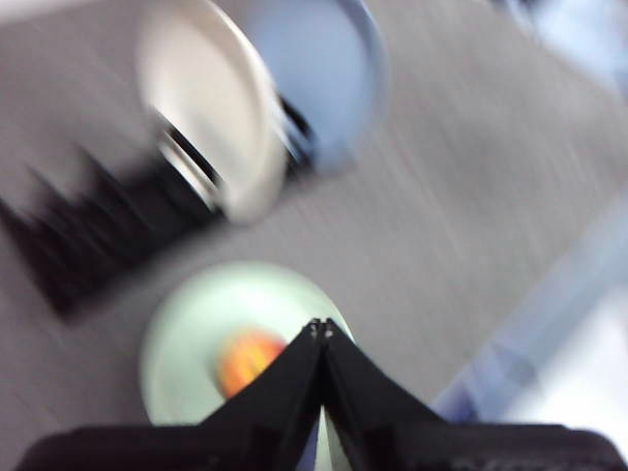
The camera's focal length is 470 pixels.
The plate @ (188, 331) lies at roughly 465 millimeters from the camera.
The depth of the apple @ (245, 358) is 442 millimeters.
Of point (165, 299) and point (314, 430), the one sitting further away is point (165, 299).
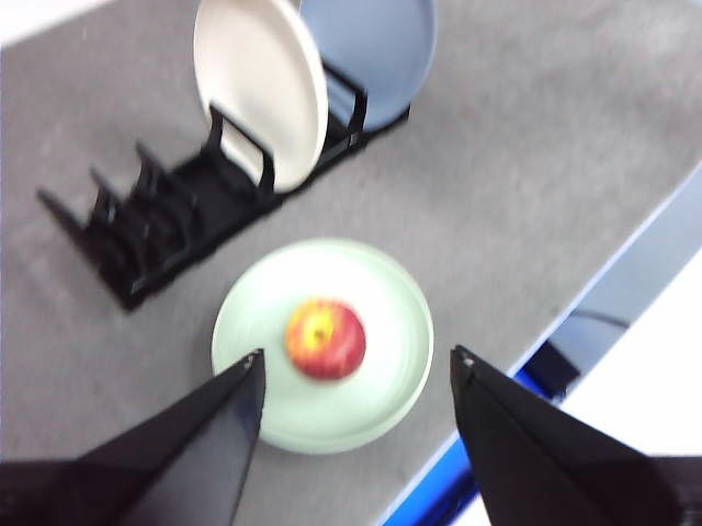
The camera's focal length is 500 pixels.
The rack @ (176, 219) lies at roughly 522 millimeters from the camera.
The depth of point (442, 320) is 495 millimeters.
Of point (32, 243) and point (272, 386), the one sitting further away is point (32, 243).
